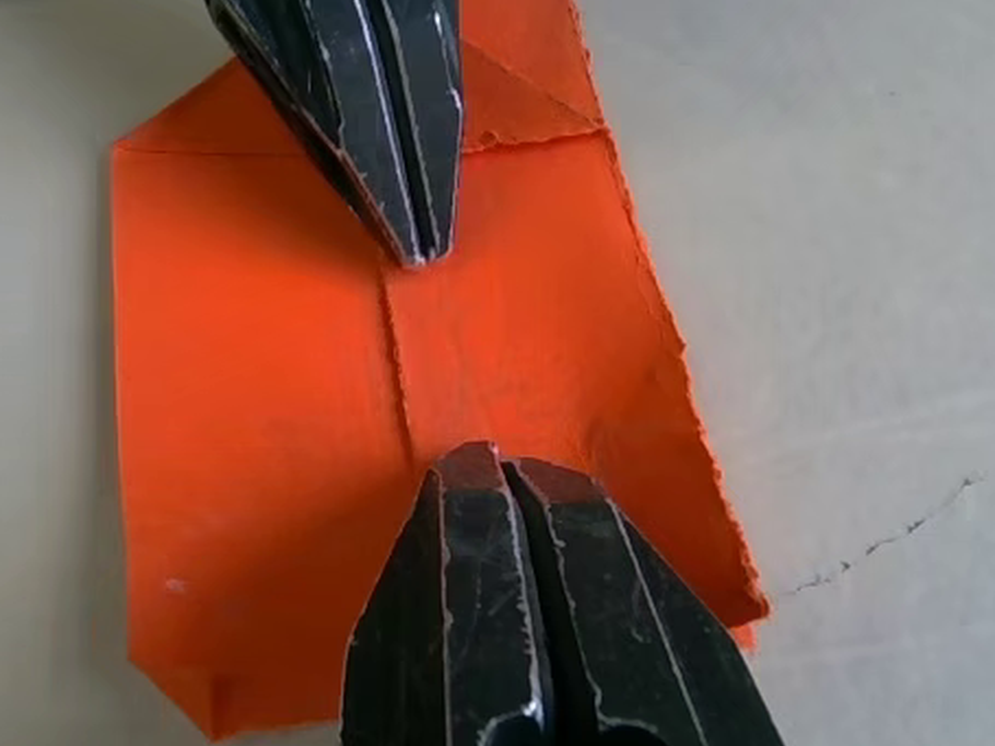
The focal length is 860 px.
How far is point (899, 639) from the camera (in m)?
0.103
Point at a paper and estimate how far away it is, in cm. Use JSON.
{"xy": [298, 375], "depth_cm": 10.9}
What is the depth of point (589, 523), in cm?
7.9
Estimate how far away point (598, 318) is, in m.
0.115
